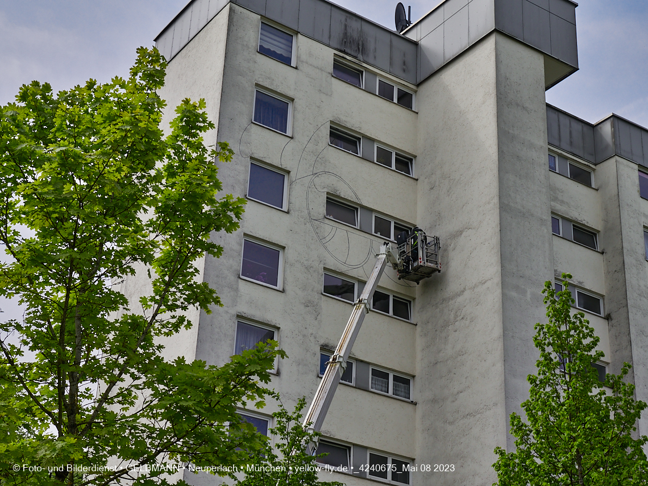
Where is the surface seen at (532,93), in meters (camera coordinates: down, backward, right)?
(-5.12, -27.48, 7.16)

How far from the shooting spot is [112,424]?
35.5 ft

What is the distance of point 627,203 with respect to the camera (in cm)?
3069

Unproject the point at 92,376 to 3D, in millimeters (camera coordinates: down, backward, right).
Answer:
(1856, -11188, -3224)

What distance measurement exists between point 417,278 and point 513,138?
5.52 meters

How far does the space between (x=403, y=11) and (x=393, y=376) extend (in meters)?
18.3

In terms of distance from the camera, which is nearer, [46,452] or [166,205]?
[46,452]

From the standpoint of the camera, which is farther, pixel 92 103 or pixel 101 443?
pixel 92 103

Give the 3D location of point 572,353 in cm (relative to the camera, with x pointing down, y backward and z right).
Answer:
(223, -1623, 502)

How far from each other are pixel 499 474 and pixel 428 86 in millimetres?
17659

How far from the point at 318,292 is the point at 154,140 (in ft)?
39.6

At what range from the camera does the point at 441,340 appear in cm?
2456

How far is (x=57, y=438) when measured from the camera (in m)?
10.2

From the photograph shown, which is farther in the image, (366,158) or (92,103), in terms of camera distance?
(366,158)

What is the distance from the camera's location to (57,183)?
11211 millimetres

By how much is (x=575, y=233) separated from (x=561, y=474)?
16.6 meters

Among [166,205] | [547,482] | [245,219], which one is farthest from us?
[245,219]

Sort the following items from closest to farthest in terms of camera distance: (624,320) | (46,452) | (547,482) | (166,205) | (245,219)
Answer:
(46,452) < (166,205) < (547,482) < (245,219) < (624,320)

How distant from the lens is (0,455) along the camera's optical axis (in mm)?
9852

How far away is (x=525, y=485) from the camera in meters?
14.9

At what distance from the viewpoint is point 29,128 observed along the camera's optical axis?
477 inches

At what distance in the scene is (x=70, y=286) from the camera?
11.4 metres

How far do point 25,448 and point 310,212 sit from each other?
50.9ft
